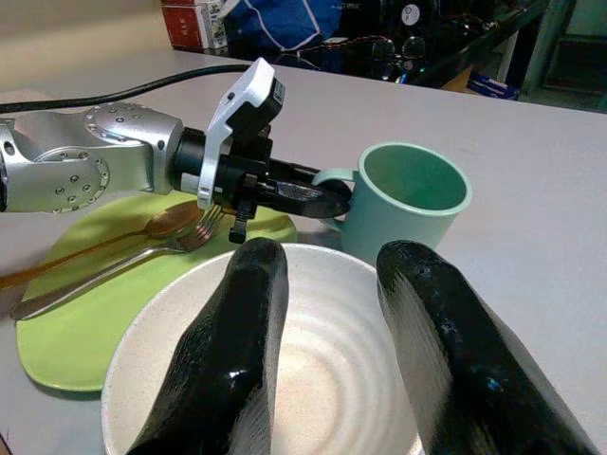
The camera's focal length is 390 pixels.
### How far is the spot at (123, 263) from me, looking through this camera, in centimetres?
31.1 centimetres from the camera.

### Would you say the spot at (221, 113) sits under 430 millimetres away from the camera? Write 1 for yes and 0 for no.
1

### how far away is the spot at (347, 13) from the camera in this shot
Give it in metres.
It's 0.983 metres away.

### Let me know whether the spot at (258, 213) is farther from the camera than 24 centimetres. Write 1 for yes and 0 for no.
1

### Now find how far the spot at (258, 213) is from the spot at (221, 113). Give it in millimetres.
I'd say 110 millimetres.

